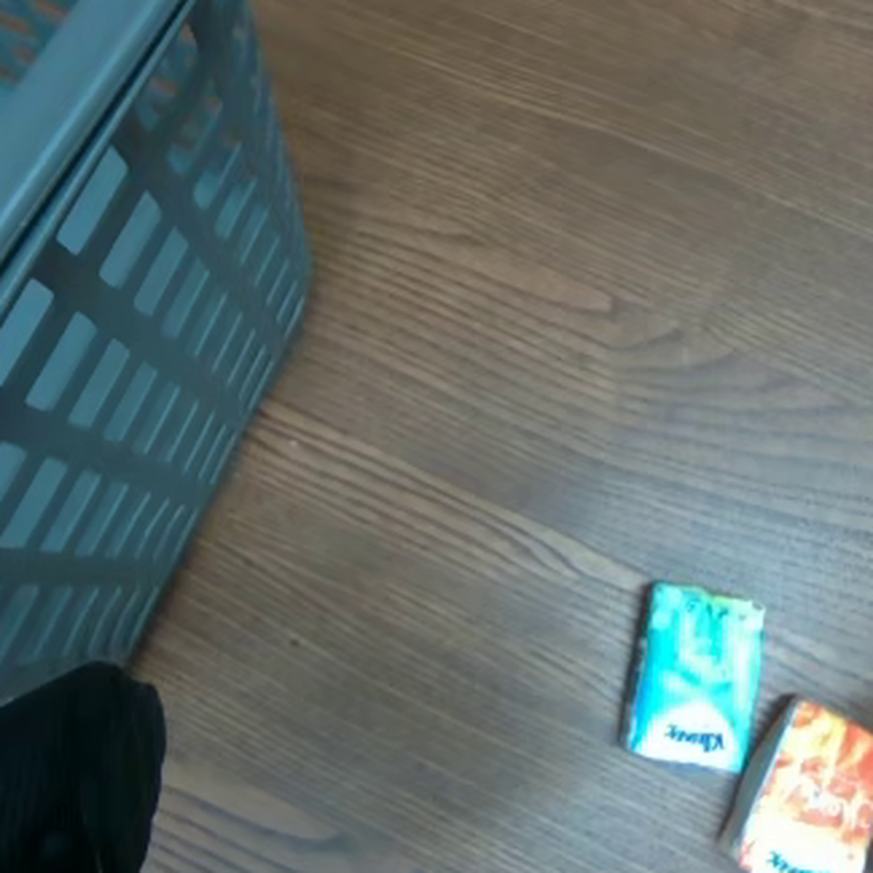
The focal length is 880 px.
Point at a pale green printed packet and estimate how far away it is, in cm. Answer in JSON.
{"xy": [702, 648], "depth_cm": 38.7}
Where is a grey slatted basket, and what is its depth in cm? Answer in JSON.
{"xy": [9, 261], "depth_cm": 16.2}
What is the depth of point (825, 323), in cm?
45.7
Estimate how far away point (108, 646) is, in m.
0.34
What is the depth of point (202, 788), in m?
0.39
